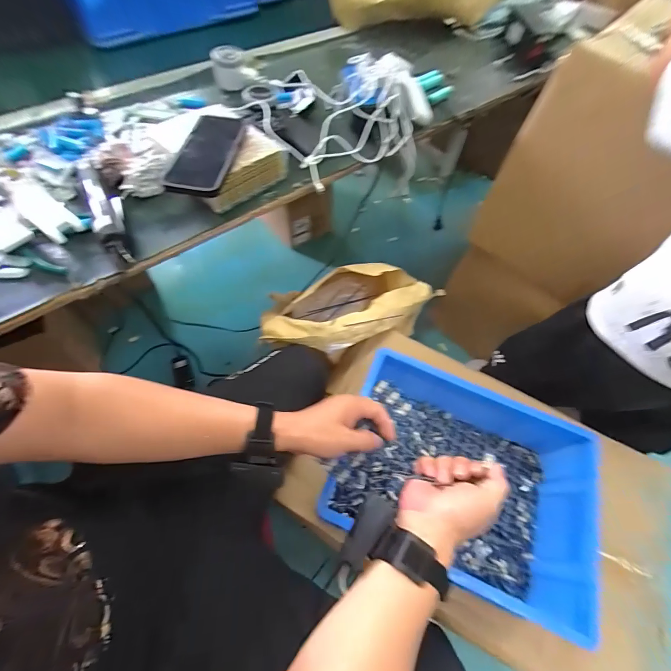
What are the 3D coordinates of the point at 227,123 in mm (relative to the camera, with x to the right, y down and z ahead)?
(-164, -324, 515)

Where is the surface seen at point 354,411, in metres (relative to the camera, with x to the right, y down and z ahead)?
(0.024, 0.095, 0.425)

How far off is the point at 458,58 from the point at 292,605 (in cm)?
106.1

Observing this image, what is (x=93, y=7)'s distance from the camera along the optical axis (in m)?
0.66

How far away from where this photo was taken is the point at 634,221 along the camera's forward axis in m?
0.90

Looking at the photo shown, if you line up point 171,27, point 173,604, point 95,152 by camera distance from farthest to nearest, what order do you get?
point 171,27 > point 95,152 > point 173,604

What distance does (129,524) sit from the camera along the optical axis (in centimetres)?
41.4

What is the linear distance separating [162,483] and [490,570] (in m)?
0.55

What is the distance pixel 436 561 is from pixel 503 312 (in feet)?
3.55

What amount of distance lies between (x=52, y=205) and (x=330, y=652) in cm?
62.4

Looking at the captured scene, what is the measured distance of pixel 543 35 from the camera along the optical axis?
74.5cm

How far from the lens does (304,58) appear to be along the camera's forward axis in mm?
764

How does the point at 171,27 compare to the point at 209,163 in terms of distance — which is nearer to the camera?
the point at 209,163

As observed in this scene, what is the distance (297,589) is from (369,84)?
78.0 centimetres

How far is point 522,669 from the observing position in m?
0.52

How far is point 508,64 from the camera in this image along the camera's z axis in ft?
2.65

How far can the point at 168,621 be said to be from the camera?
37.2cm

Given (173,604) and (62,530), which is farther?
(173,604)

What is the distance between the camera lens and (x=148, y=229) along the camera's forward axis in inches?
18.60

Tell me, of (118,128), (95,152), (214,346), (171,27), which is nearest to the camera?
(95,152)

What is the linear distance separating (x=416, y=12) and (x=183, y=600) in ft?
4.04

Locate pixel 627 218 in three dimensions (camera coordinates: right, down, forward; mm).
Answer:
(780, -312, 903)

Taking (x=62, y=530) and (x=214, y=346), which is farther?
(x=214, y=346)
